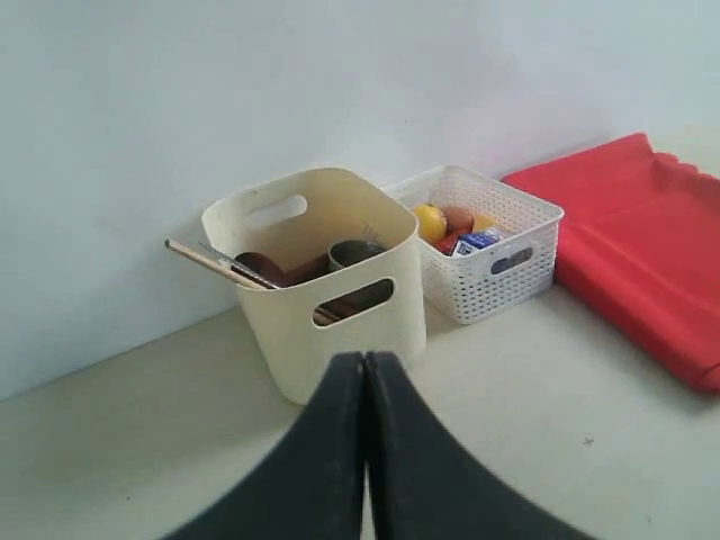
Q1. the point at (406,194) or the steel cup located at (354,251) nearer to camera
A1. steel cup located at (354,251)

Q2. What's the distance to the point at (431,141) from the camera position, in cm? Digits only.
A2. 73.0

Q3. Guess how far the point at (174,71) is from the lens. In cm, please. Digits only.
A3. 55.3

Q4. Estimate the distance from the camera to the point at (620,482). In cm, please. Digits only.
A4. 40.0

